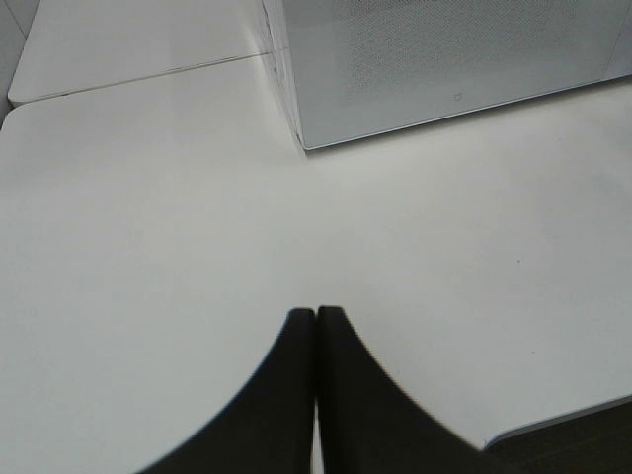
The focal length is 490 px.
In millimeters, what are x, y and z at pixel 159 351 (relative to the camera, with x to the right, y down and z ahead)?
(-129, 113, 408)

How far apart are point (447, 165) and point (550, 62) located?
156mm

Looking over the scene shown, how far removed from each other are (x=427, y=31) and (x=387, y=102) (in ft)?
0.27

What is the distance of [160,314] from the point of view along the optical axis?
0.43 meters

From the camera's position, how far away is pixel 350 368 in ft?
0.29

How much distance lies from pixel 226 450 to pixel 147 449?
0.34 meters

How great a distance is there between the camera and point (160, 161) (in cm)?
58.4

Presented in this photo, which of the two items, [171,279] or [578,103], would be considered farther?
[578,103]

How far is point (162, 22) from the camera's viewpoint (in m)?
0.86

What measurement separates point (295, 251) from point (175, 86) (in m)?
0.37

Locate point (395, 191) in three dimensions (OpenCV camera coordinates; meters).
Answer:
(0.084, -0.025, 0.502)

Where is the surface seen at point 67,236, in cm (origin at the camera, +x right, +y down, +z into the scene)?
(-25.8, 2.2, 51.4)

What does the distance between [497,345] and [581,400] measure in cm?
6.4

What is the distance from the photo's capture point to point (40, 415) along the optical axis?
0.38 metres

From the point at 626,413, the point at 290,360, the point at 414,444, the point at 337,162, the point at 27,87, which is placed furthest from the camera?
the point at 27,87

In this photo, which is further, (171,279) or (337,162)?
(337,162)

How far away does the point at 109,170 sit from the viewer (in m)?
0.58

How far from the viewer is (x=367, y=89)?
49.7cm

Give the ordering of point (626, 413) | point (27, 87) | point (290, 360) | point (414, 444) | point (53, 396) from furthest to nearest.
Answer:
point (27, 87), point (53, 396), point (626, 413), point (290, 360), point (414, 444)

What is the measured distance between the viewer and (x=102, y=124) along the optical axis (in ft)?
2.14

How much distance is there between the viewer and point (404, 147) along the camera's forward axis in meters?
0.55

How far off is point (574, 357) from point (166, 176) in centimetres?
44.0

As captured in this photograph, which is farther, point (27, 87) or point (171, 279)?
point (27, 87)
